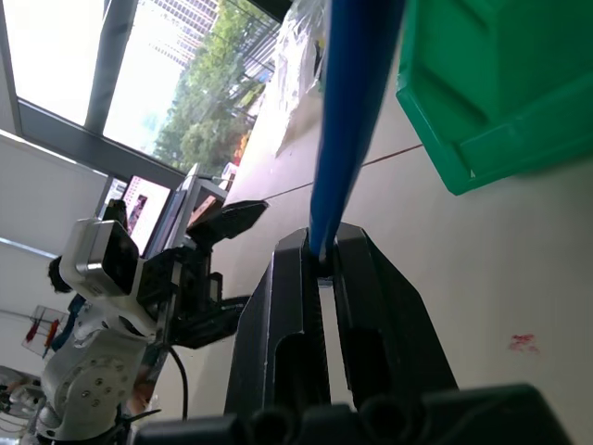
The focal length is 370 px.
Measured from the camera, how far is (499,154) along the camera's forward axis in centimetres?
17.5

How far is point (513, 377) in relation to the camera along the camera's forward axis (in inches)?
6.19

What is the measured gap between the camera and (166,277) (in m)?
0.256

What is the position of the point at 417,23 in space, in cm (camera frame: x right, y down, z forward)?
(6.8, -10.7, 19.6)

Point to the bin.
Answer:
(500,83)

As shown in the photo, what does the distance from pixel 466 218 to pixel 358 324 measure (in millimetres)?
173

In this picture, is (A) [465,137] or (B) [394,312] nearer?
(B) [394,312]

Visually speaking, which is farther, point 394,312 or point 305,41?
point 305,41

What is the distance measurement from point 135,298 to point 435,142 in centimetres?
21.0

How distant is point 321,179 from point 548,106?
138 millimetres

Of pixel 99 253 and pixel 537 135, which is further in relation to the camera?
pixel 99 253

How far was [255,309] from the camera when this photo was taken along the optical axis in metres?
0.072

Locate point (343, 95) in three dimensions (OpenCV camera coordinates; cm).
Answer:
(0.7, -1.7, 4.8)

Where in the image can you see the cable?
(353, 110)

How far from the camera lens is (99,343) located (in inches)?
10.97

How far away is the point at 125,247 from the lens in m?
0.249

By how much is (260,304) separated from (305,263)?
0.013 metres

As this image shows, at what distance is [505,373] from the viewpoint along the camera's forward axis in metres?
0.160

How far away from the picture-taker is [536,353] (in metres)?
0.154
